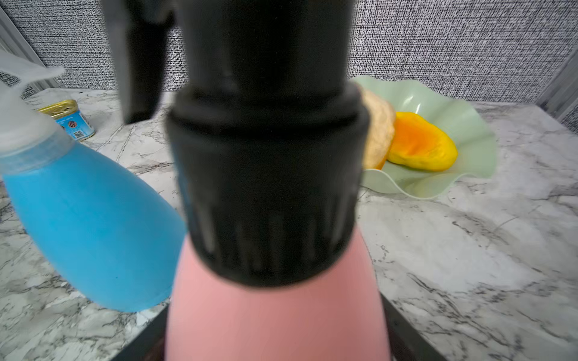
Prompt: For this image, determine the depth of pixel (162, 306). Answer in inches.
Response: 6.9 in

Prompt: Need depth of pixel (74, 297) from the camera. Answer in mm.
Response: 186 mm

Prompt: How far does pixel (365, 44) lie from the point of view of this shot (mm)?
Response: 383 mm

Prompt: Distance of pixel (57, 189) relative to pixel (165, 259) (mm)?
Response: 83 mm

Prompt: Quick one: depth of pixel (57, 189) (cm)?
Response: 11.1 cm

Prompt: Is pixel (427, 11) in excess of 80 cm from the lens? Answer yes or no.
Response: no

